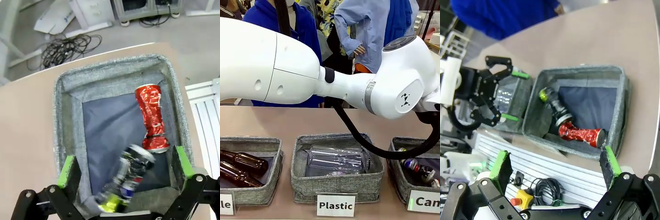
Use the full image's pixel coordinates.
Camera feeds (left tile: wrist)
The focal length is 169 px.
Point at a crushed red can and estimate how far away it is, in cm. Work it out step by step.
Location: (151, 117)
Edge pixels: (146, 84), (157, 152)
Span in pixels = sqrt((157 - 146)^2 + (152 - 84)^2) = 69 px
True span ≈ 12.4 cm
Depth = focal length * true span / span in pixels = 169 * 12.4 / 69 = 30.4 cm
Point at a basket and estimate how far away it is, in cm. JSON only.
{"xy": [108, 73], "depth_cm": 32.3}
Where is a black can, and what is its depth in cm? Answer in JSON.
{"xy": [129, 175], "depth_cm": 27.0}
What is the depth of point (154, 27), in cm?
138.1
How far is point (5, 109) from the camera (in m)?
0.411
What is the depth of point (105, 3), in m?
1.226
